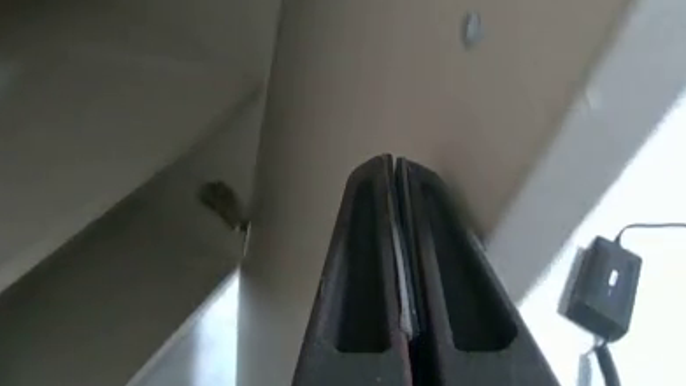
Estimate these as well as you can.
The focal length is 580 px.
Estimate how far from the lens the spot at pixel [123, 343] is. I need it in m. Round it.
0.64 m.
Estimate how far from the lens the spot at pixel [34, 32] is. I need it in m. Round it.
0.54 m.
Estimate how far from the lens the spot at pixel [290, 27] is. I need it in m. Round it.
0.47 m.
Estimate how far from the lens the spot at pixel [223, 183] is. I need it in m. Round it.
0.65 m.
